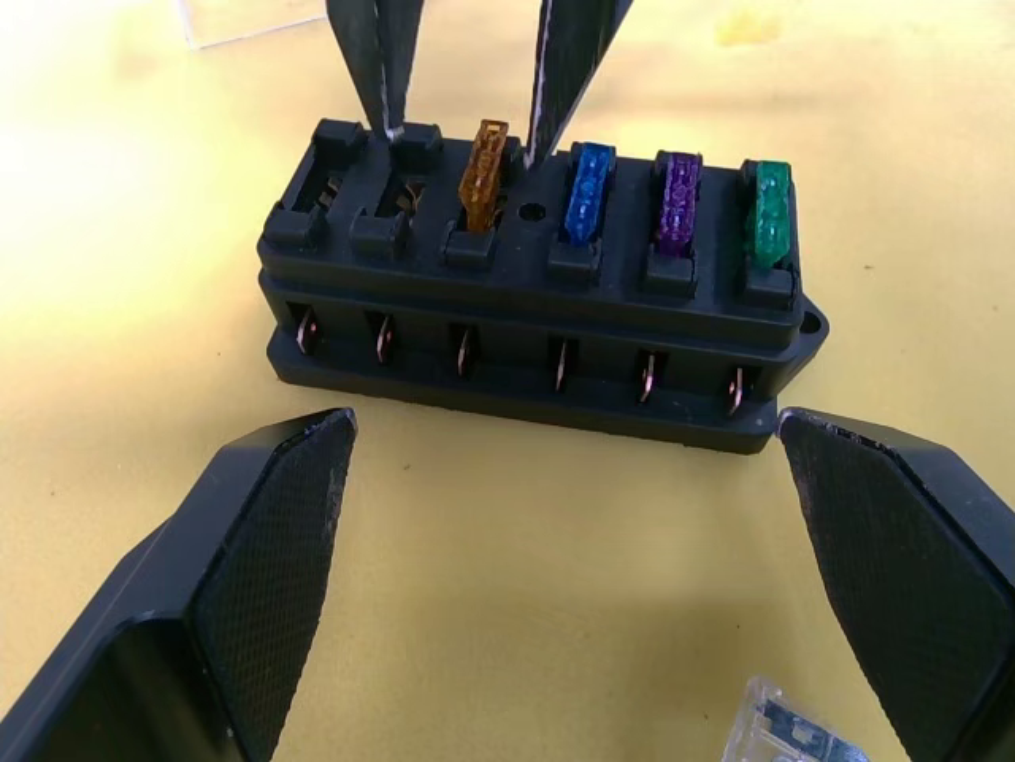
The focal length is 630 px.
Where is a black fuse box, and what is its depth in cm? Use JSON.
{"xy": [608, 334], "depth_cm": 10.5}
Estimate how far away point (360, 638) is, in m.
0.099
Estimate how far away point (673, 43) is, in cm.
18.2
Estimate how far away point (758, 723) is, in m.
0.089
